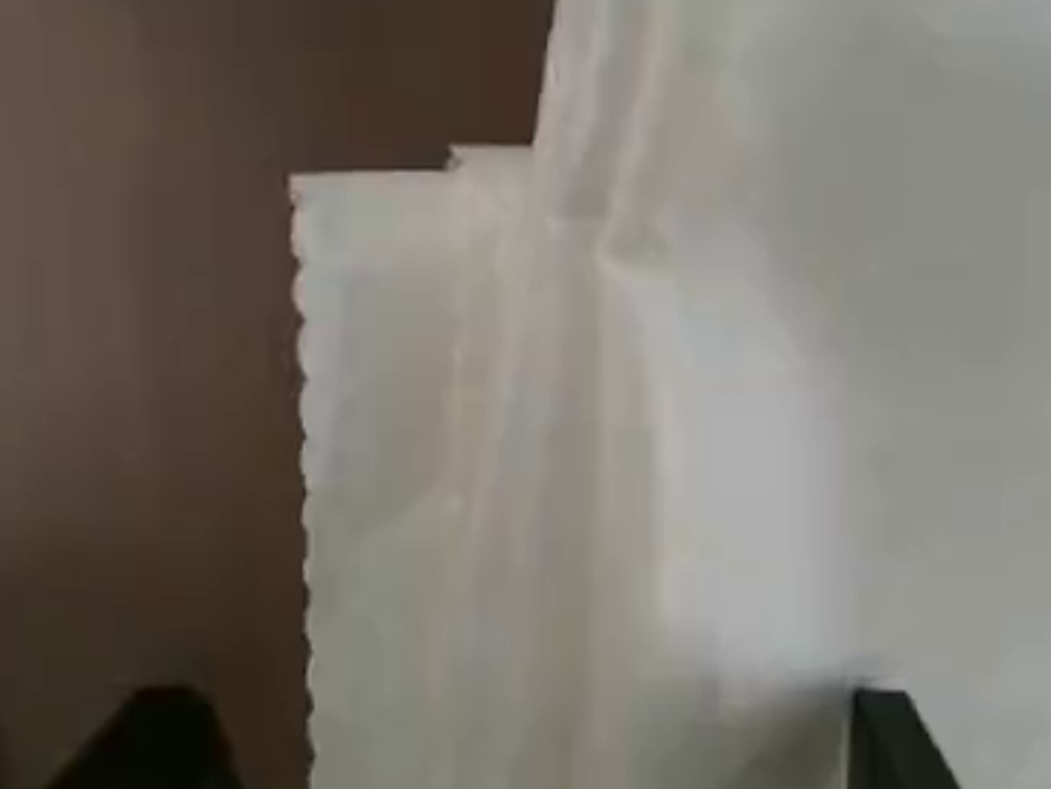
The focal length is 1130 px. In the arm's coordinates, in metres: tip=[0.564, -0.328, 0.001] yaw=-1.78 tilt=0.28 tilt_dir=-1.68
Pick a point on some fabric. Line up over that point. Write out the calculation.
Fabric: pixel (976, 310)
Where the gripper would land: (530, 708)
Offset right in the image ≈ 0.060 m
Offset up in the image ≈ 0.055 m
Image right, in the arm's axes = (cos(yaw), sin(yaw)) = (cos(-1.78), sin(-1.78)) = (-0.208, -0.978)
Image up, in the arm's axes = (-sin(yaw), cos(yaw)) = (0.978, -0.208)
Move = offset right · image right + offset up · image up = 0.060 · (-0.208, -0.978) + 0.055 · (0.978, -0.208) = (0.041, -0.070) m
Target = tip + move = (0.564, -0.328) + (0.041, -0.070) = (0.605, -0.398) m
Length of the move = √(0.041² + (-0.070)²) = 0.081 m
Already lined up (within 0.02 m)? 0.081 ≥ 0.02, so no
